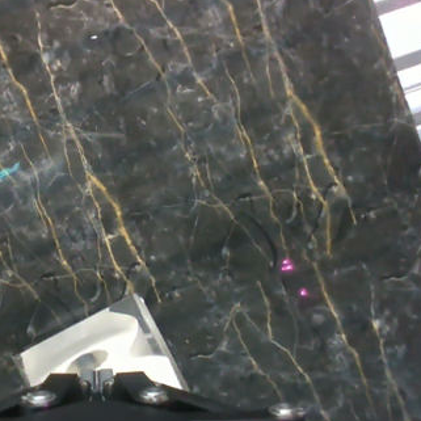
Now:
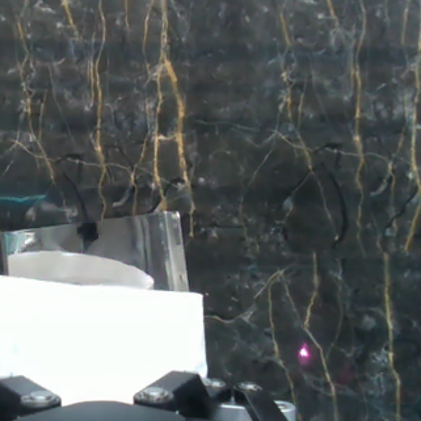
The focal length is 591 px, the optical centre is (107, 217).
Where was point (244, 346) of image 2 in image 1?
[229, 370]
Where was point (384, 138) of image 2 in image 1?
[283, 175]
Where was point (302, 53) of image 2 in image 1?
[195, 133]
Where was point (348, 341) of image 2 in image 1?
[307, 338]
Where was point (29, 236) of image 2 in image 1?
[35, 349]
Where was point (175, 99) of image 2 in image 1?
[109, 203]
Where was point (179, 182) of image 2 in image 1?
[135, 265]
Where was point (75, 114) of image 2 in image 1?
[36, 243]
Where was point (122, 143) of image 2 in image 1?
[81, 252]
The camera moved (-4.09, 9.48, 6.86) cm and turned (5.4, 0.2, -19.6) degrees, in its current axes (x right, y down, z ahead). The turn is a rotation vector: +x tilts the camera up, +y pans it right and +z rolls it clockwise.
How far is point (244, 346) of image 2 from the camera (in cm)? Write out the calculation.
Same point in image 1: (229, 370)
Lens distortion: small
Without the rotation = (229, 370) rotated by (-5.4, -0.2, 19.6) degrees = (161, 463)
Parallax in y = 463 - 346 = 117 px
Pixels from centre = 463 - 217 = 246 px
Depth = (focal length * move down - pixels from centre * move ahead) / parallax = (591 * 9.48 - 246 * 6.86) / 117 = (5602.68 - 1687.56) / 117 = 3915.12 / 117 = 33.5 cm
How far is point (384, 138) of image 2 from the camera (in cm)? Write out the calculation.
Same point in image 1: (283, 175)
Lens distortion: small
Without the rotation = (283, 175) rotated by (-5.4, -0.2, 19.6) degrees = (276, 291)
Parallax in y = 291 - 138 = 153 px
Pixels from centre = 291 - 217 = 74 px
Depth = (focal length * move down - pixels from centre * move ahead) / parallax = (591 * 9.48 - 74 * 6.86) / 153 = (5602.68 - 507.64) / 153 = 5095.04 / 153 = 33.3 cm
